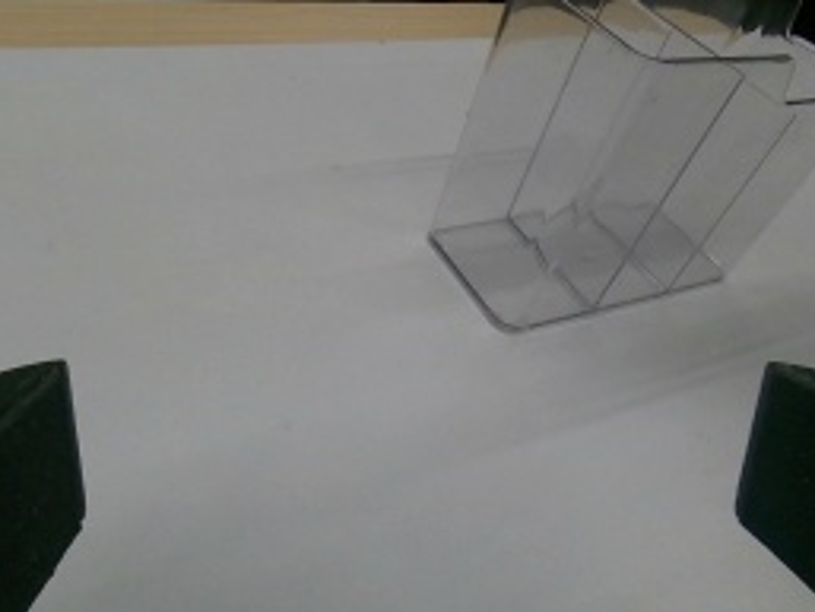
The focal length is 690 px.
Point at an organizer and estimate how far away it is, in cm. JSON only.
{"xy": [661, 115], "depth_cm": 19.0}
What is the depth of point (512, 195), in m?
0.232
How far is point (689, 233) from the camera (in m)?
0.250
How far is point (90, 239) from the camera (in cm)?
23.3
